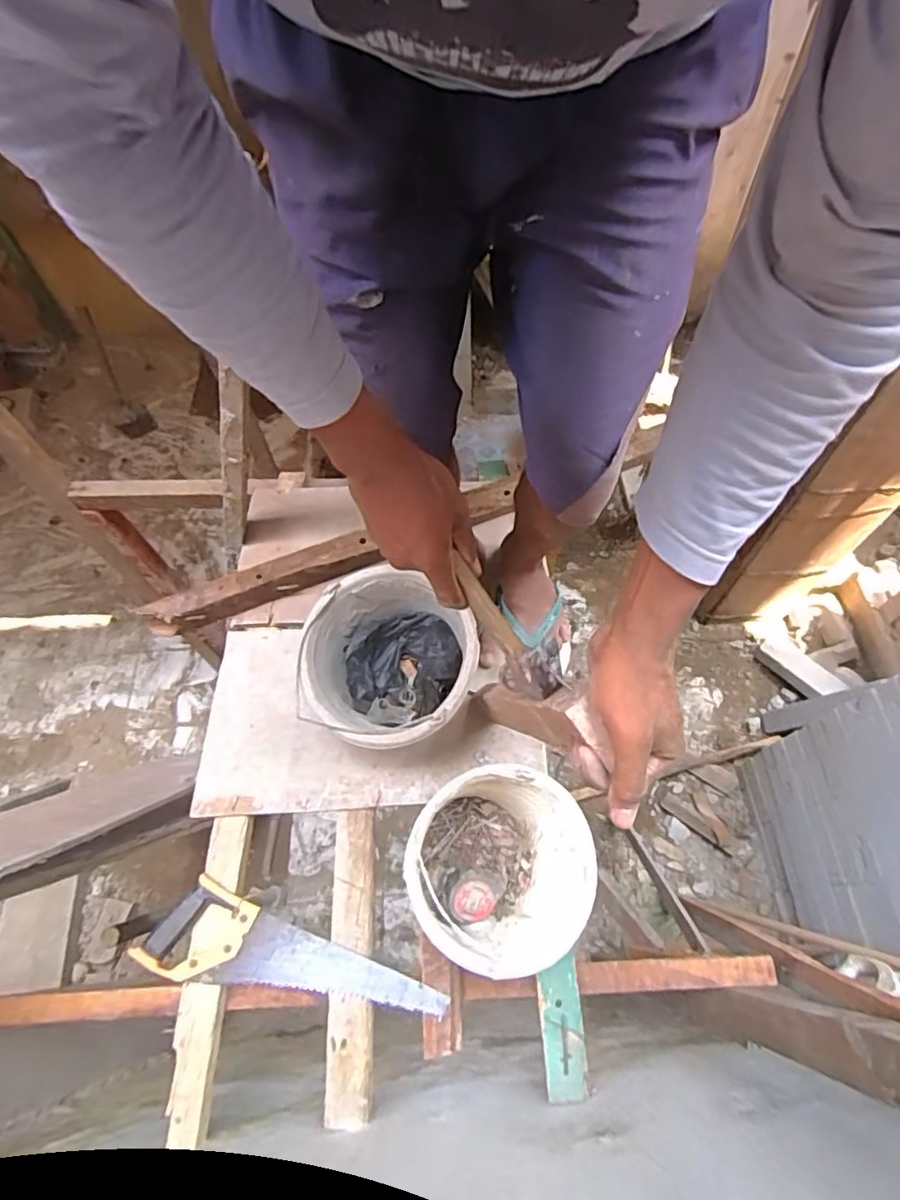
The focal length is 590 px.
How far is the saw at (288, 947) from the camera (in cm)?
78.7
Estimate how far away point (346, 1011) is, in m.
0.806
